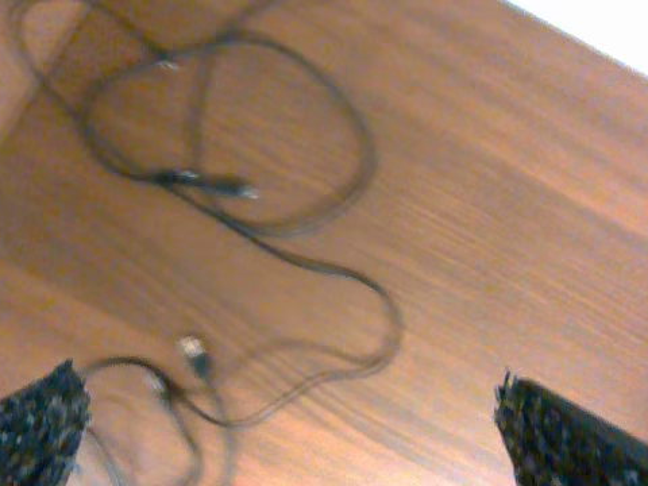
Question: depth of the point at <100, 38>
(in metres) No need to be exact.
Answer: 0.37 metres.

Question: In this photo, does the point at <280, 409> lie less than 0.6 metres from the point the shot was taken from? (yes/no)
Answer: Yes.

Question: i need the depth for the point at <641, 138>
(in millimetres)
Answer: 427 millimetres.

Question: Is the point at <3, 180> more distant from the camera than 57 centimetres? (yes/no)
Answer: No.

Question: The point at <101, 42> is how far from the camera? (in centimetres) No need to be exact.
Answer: 37 centimetres.

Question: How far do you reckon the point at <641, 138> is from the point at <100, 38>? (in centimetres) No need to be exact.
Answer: 51 centimetres.

